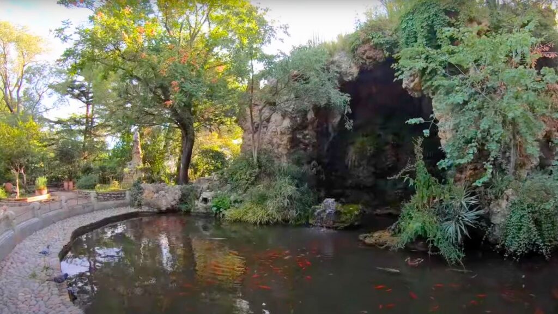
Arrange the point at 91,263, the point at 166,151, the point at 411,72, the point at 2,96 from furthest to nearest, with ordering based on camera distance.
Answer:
the point at 2,96, the point at 166,151, the point at 411,72, the point at 91,263

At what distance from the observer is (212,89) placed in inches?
520

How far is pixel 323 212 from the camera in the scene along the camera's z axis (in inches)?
430

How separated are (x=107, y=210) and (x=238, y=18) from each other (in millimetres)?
8823

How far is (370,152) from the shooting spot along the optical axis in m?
14.1

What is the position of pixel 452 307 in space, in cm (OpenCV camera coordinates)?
(254, 221, 522)

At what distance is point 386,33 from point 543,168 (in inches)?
237

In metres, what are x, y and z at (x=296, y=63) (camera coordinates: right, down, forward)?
(0.56, -3.05, 11.58)

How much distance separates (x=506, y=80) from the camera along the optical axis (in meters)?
7.09

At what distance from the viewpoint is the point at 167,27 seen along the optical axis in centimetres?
1458

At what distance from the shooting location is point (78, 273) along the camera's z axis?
6.80m

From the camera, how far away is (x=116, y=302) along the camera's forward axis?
546cm

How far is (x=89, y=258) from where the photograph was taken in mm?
7840

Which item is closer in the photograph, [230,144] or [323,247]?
[323,247]

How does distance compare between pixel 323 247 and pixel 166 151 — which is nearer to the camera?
pixel 323 247

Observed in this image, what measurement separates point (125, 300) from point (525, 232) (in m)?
7.37

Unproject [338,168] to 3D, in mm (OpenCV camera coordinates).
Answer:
(2455, 482, 14617)

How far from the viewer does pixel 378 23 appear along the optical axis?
11.9m

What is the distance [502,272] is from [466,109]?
3393mm

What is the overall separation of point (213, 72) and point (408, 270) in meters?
10.3

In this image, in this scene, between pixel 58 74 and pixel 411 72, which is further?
pixel 58 74

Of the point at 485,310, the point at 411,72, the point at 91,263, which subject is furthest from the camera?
the point at 411,72

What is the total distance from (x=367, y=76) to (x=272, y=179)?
532 cm
